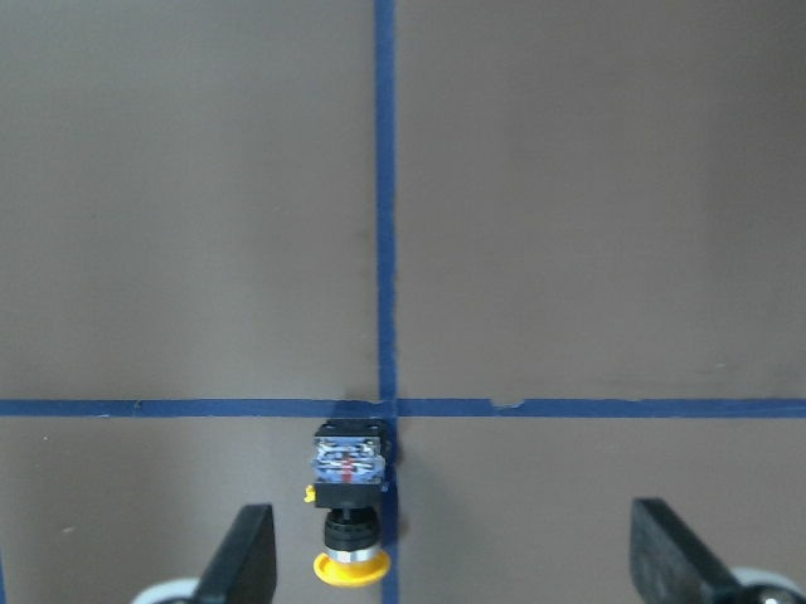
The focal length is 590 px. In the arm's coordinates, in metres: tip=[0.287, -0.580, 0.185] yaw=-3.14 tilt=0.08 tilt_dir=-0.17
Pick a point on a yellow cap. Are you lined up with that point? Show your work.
Yellow cap: at (336, 573)
Spot straight below the gripper: (454, 373)
Gap right in the picture ≈ -0.068 m
Gap up in the picture ≈ -0.109 m
Picture right, in the arm's axes = (cos(yaw), sin(yaw)) = (cos(-3.14), sin(-3.14)) = (-1.000, -0.002)
Picture up, in the arm's axes = (-sin(yaw), cos(yaw)) = (0.002, -1.000)
Move = gap right × picture right + gap up × picture up = -0.068 × (-1.000, -0.002) + (-0.109) × (0.002, -1.000) = (0.068, 0.109) m
Goal = tip + move = (0.287, -0.580) + (0.068, 0.109) = (0.355, -0.471) m
Length of the move = √(0.068² + 0.109²) = 0.128 m
Lined up (within 0.02 m)? 0.128 ≥ 0.02, so no
